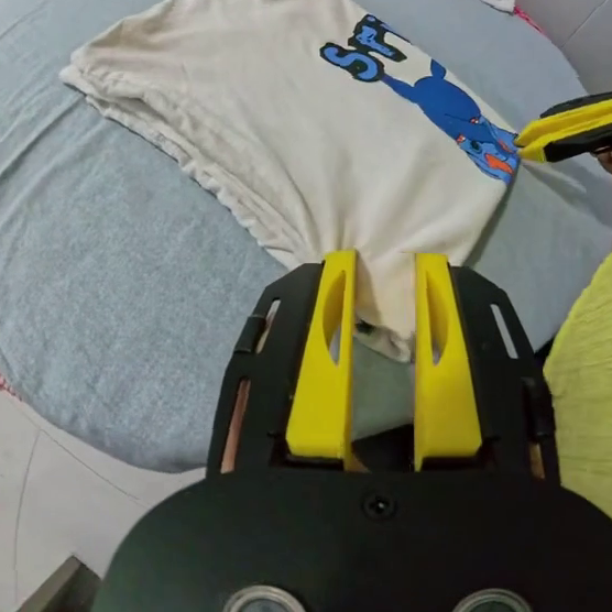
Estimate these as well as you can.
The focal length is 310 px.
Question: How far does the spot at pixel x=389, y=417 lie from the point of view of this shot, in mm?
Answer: Roughly 204 mm.

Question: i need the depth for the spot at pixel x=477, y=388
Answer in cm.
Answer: I'd estimate 6.9 cm.

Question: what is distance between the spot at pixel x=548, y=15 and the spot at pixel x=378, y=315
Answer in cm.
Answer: Roughly 131.9 cm in a straight line.

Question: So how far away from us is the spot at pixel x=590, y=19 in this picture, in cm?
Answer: 43.8 cm.

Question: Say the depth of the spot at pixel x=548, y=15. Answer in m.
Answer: That's 0.534 m.

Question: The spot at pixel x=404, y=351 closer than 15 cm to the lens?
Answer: No

